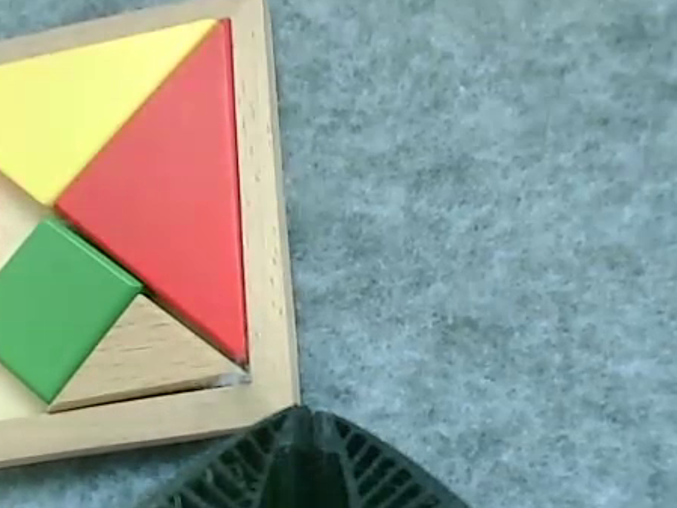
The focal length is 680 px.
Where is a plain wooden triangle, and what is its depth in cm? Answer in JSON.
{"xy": [143, 358], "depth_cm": 15.2}
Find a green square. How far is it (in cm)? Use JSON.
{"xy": [47, 305], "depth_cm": 16.0}
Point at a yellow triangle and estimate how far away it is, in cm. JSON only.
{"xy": [68, 94], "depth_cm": 17.9}
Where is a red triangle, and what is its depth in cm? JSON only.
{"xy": [166, 201], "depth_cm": 16.3}
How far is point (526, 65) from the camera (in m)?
0.167
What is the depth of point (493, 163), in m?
0.161
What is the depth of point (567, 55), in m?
0.166
